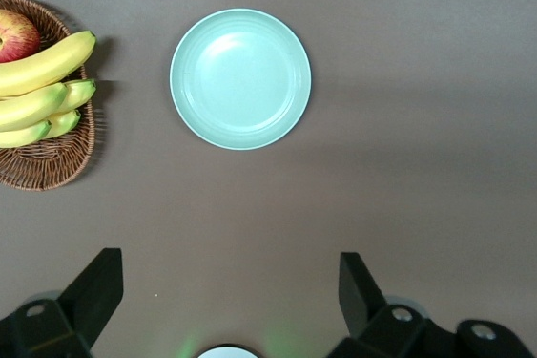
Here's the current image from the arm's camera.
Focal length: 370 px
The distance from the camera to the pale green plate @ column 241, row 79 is 54.1 centimetres.
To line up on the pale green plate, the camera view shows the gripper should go up.
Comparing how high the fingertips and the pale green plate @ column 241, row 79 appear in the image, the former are lower.
